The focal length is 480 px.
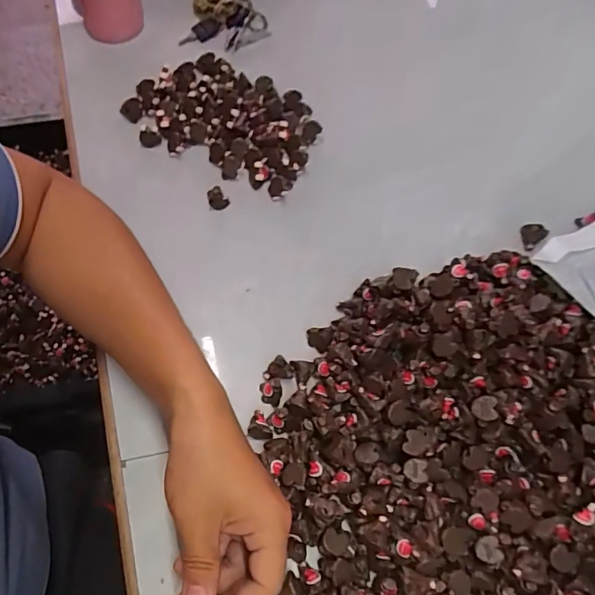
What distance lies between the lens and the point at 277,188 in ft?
1.60

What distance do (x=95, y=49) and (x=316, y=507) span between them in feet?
1.78

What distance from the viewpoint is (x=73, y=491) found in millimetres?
469

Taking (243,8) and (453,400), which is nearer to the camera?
(453,400)

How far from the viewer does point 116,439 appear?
36.3 cm

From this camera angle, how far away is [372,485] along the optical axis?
353 mm

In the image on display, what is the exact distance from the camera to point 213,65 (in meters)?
0.55

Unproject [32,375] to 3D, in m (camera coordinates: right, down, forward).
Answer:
(-0.362, 0.108, 0.596)

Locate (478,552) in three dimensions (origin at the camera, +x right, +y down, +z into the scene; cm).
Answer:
(12.6, 18.4, 34.2)

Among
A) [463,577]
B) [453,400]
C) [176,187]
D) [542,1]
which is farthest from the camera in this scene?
[542,1]

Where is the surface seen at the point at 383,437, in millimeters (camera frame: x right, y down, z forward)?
(62, 109, 366)

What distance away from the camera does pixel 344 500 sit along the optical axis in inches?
13.85

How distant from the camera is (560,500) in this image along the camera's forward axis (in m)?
0.37

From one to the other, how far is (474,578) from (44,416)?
0.49 meters

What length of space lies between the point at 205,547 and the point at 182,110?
0.43 m

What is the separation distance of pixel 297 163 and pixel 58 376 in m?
0.41

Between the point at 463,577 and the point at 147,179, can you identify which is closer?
the point at 463,577

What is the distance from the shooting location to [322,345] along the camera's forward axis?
1.386 feet

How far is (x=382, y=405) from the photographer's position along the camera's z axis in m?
0.38

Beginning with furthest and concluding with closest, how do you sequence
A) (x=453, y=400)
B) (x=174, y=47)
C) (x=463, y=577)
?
(x=174, y=47) > (x=453, y=400) > (x=463, y=577)

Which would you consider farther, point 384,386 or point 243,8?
point 243,8

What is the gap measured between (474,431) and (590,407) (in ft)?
0.30

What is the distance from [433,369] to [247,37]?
43.4 cm
